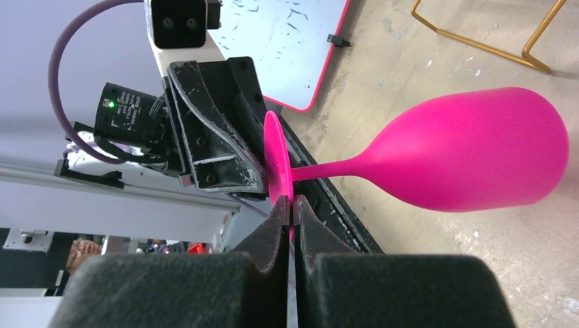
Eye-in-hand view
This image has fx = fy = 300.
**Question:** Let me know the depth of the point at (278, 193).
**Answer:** Approximately 0.163 m.

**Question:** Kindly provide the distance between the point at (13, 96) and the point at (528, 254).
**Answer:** Approximately 0.916 m.

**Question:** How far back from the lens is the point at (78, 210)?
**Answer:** Approximately 0.861 m.

